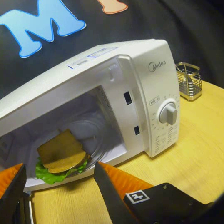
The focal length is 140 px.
From the viewpoint of this shot, is the white microwave near (122, 82) under 300 millimetres away?
Yes
Estimate how far from the lens point (57, 193) is. I need it in mm. Number only.
249
Is point (16, 16) at a shallower depth than the round dial near (168, 113)?
No
Please tell me the depth of point (83, 201) as seen from the camera. I need it in mm. Number only.
222
Judging from the image, how far is the white microwave near (122, 82) from the round dial near (168, 113) in mm? Number only.
89
What's the depth of point (155, 76) in this frame in mm? Number only.
160
Which is nearer to us in this shot, point (41, 192) or point (146, 107)?
point (146, 107)
